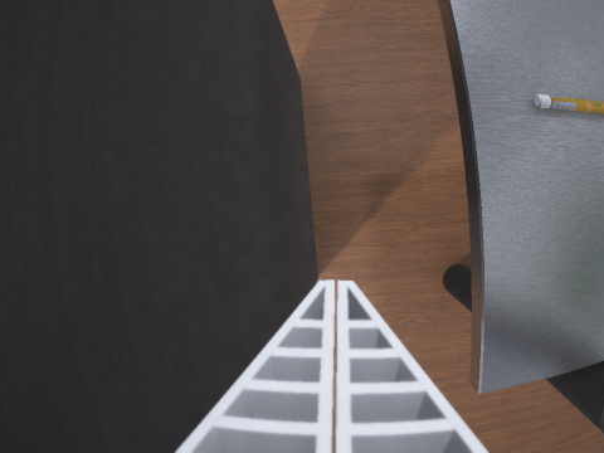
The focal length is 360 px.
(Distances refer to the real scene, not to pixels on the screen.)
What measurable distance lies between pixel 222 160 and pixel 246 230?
0.07 metres

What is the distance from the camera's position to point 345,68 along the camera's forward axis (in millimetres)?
913

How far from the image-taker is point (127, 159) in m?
0.13

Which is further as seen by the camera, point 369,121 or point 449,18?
point 369,121

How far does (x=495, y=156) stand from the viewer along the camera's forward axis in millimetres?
258

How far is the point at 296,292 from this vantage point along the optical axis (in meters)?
0.54

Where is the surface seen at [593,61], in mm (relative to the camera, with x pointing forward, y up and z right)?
(237, 163, 279)

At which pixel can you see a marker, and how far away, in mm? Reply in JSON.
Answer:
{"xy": [579, 105], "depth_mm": 233}

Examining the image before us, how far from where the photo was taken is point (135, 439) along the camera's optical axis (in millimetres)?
106

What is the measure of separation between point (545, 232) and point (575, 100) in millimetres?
123

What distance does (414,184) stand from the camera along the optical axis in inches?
36.05

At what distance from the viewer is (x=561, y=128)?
24.8cm

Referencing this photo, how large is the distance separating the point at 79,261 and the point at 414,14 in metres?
1.08

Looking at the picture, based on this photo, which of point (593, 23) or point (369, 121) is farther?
point (369, 121)

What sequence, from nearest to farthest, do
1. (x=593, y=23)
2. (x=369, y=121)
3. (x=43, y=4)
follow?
(x=43, y=4) < (x=593, y=23) < (x=369, y=121)

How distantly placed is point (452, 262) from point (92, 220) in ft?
3.12

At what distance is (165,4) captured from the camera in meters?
0.15

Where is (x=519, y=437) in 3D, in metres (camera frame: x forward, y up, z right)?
(0.927, -0.744, 0.742)
